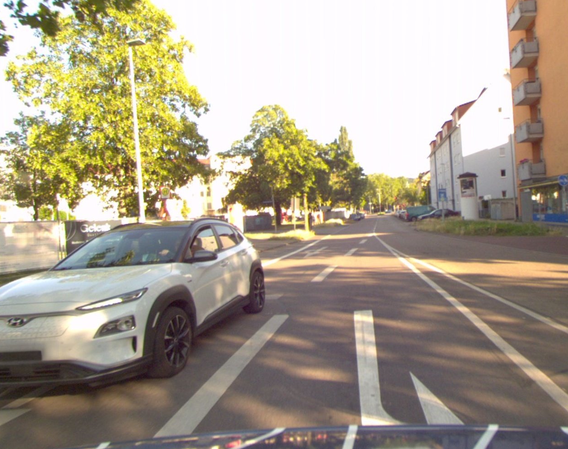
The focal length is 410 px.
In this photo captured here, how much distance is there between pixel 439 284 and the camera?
8339 millimetres

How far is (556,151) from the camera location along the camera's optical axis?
923 inches

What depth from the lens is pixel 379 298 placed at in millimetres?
7365

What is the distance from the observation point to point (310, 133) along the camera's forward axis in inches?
1245

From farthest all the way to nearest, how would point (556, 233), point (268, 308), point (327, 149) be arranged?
point (327, 149), point (556, 233), point (268, 308)

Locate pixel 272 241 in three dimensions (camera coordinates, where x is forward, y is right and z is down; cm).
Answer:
(2857, -63, 115)

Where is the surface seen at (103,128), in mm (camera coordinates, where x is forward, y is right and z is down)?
(18517, -7204, -3960)

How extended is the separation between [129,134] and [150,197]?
363 centimetres

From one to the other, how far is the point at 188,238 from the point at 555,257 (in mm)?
11339

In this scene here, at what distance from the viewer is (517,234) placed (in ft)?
60.5

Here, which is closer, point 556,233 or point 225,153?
point 556,233

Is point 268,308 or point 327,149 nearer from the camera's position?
point 268,308

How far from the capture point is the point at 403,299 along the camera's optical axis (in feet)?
23.5

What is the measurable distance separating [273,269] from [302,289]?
14.4 feet

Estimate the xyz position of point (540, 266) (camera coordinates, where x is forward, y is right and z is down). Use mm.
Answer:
(9949, 6758, 1131)

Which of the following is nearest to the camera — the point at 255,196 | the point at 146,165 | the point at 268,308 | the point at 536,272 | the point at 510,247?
the point at 268,308

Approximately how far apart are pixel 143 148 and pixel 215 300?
54.1 feet

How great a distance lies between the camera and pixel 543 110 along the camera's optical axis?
25.2 metres

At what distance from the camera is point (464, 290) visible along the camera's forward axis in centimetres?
765

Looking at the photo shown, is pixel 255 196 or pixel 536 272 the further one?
pixel 255 196

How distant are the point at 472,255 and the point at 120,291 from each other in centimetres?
1195

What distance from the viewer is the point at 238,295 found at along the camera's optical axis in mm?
6142

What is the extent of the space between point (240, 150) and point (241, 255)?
48807 mm
